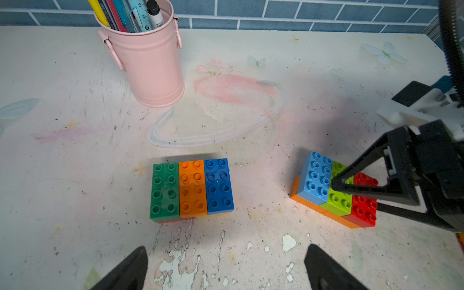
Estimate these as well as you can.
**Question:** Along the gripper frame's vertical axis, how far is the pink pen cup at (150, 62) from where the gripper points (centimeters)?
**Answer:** 9.3 cm up

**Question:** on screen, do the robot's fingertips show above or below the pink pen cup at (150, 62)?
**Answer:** below

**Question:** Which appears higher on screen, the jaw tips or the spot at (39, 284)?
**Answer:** the jaw tips

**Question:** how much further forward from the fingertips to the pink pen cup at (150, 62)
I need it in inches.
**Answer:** approx. 7.6 in

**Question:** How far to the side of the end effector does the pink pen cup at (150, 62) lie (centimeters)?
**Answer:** 10.6 cm to the left

